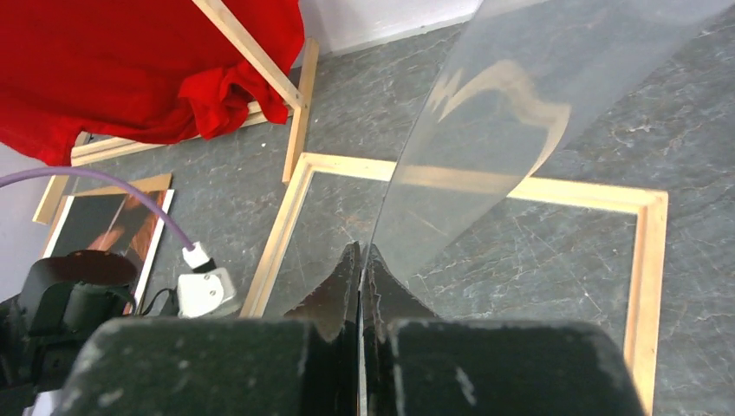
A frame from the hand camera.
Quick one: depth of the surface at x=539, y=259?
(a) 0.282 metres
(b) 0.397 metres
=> b
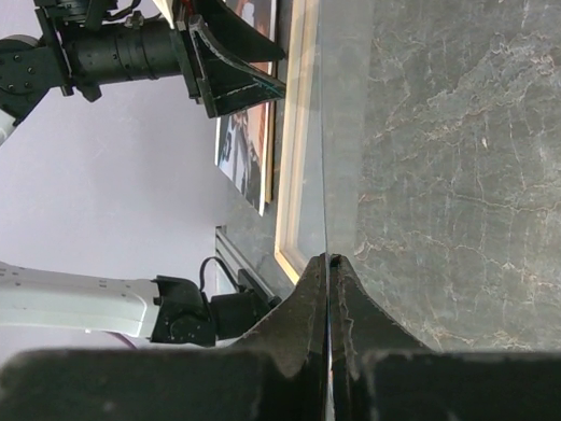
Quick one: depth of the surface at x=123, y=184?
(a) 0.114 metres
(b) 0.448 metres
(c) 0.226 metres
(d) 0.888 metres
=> d
